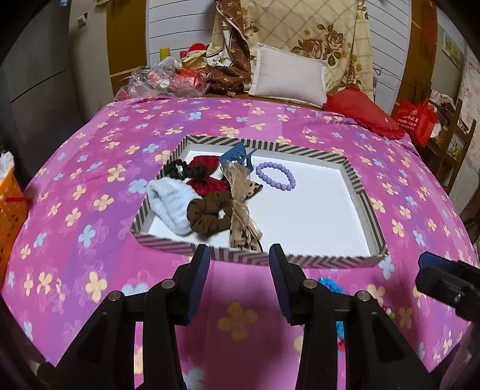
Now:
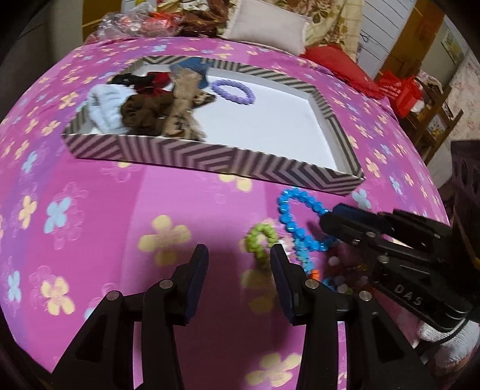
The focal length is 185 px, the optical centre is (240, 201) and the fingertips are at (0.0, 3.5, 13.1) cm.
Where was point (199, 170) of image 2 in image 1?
[260, 265]
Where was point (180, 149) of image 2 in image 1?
[246, 256]
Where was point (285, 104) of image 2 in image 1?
[321, 182]
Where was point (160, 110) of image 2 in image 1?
[220, 209]
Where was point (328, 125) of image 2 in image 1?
[358, 199]
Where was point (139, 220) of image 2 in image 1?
[217, 307]
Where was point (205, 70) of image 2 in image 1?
[250, 156]
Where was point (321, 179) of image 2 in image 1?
[352, 262]
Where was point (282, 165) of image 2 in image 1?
[324, 260]
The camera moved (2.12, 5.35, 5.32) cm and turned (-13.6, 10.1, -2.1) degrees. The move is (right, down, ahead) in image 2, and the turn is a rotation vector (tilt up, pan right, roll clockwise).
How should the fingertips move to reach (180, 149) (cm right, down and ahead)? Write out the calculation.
In image 1: (246, 256)
Lens distortion: too large to triangulate
Estimated depth ≈ 14.2 cm
Right of the camera ≈ -4.9 cm
Down from the camera ≈ -4.3 cm
Offset = (right, down, depth) − fingertips = (-4.9, -4.3, 14.2) − (0.0, 3.5, 13.1) = (-4.9, -7.8, 1.1) cm
Between the fingers? no
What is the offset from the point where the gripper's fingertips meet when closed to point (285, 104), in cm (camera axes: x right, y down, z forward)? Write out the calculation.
In image 1: (321, 182)
Lens distortion: too large to triangulate
Estimated depth ≈ 27.0 cm
Right of the camera ≈ 7.4 cm
Down from the camera ≈ -16.0 cm
Offset = (right, down, depth) − fingertips = (7.4, -16.0, 27.0) − (0.0, 3.5, 13.1) = (7.4, -19.5, 13.9) cm
Between the fingers? no
